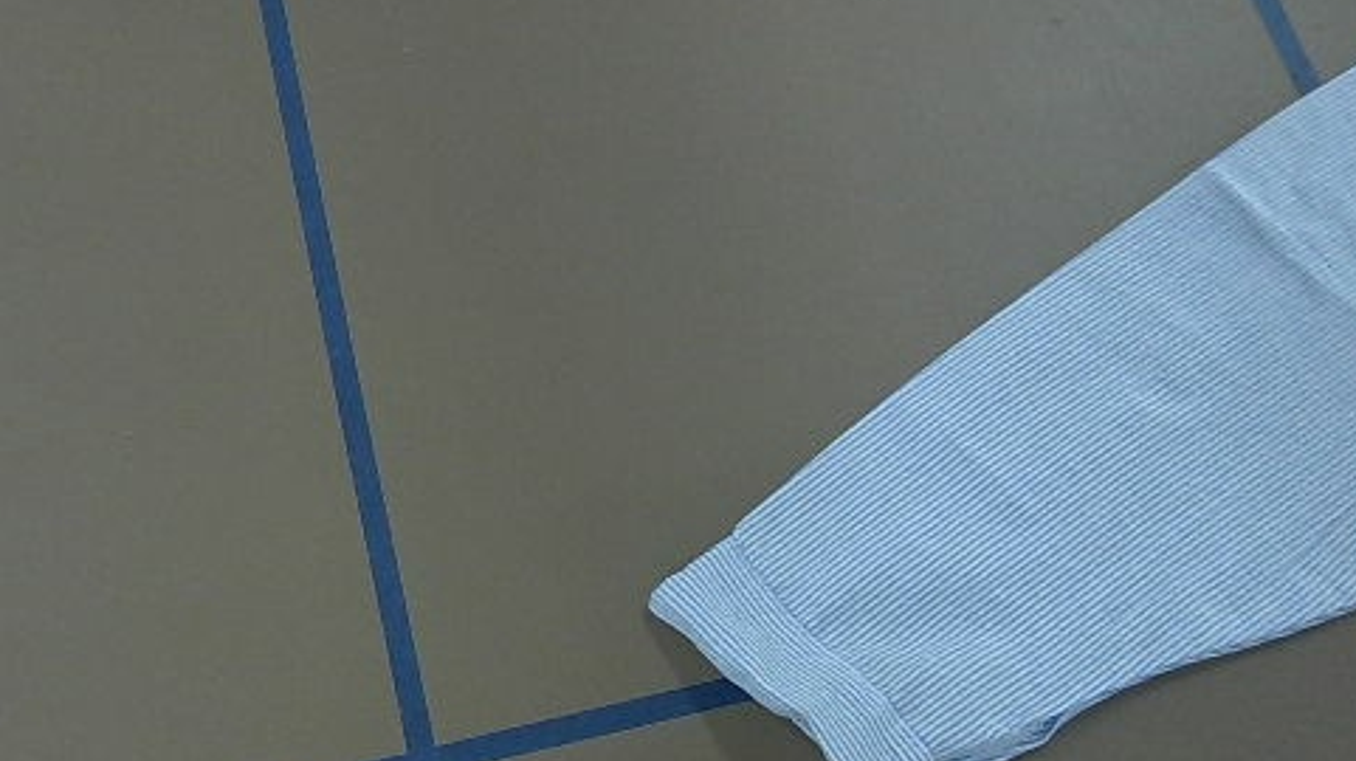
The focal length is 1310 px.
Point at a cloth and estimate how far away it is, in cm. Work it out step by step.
Position in the image: (1168, 466)
Edges: (1030, 294), (1276, 634)
Size in the image = sqrt((1276 - 1030)**2 + (634 - 294)**2) = 420 px
True size ~ 15.2 cm
Distance = focal length * true size / size in the image = 1310 * 15.2 / 420 = 47.4 cm
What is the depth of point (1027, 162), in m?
0.52
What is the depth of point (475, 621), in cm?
47.3
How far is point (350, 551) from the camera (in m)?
0.48
